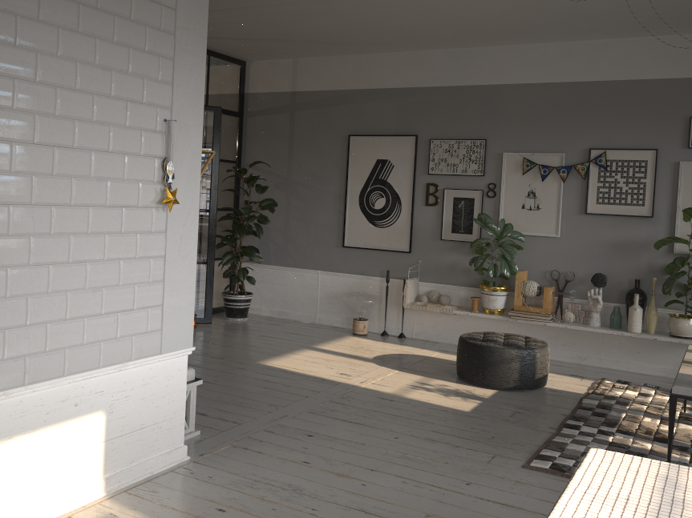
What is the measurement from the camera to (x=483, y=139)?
7.00 m

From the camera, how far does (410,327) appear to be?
751 centimetres

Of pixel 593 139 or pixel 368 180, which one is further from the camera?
pixel 368 180

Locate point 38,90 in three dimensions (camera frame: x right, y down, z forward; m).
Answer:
(-1.21, -0.66, 2.73)

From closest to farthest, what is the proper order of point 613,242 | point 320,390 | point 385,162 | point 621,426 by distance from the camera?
point 621,426 → point 320,390 → point 613,242 → point 385,162

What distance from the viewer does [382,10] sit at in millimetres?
5802

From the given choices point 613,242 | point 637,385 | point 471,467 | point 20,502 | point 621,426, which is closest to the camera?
point 20,502

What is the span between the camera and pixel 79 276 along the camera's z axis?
300 centimetres

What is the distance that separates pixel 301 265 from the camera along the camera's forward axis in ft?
26.7

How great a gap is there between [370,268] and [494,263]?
138 centimetres

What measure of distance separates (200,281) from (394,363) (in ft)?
7.97

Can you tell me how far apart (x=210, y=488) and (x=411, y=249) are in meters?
4.42

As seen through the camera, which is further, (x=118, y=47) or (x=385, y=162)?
(x=385, y=162)

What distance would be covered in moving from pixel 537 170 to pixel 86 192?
4.82 m

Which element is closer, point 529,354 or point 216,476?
point 216,476

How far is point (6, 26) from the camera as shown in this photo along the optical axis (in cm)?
258

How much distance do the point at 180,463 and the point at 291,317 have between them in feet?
14.9

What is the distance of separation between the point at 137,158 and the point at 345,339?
4258 mm

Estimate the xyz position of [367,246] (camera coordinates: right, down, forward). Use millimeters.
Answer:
(234, -133, 7675)

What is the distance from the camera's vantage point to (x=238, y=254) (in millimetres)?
7743

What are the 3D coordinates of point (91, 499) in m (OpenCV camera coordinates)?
(-1.13, 1.07, 3.19)

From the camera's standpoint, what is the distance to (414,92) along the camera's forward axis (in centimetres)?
736

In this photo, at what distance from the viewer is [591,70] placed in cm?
651
